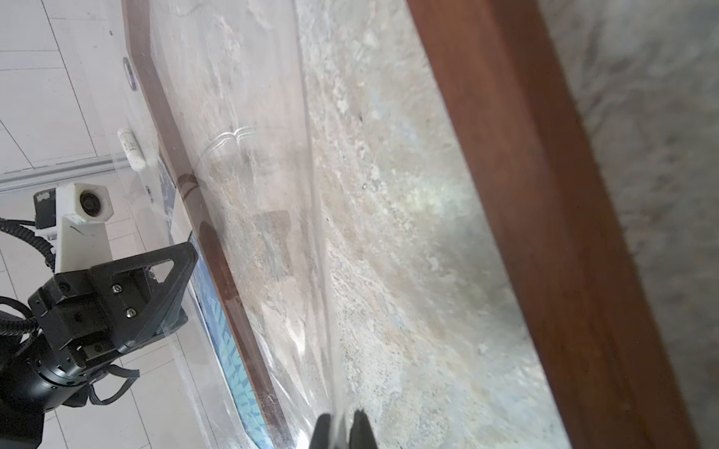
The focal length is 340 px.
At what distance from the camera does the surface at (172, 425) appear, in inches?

29

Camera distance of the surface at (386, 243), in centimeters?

12

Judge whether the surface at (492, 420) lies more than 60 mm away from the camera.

yes

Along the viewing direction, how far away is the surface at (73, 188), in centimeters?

28

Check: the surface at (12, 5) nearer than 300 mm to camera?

no

